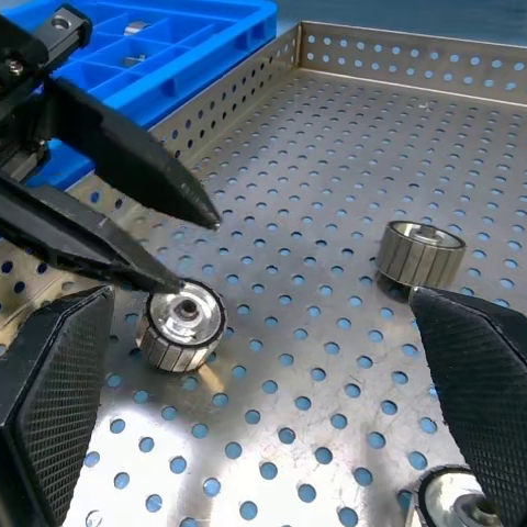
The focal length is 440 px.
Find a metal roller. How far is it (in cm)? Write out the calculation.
Location: (418, 255)
Opposite edges: (412, 285), (428, 225)
Size in pixels = sqrt((428 - 412)**2 + (285 - 225)**2) = 62 px
Real size ~ 3.1 cm
Depth = focal length * real size / size in pixels = 440 * 3.1 / 62 = 22.0 cm
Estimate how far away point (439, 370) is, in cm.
8.9
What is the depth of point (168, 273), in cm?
15.0
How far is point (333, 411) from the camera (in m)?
0.176
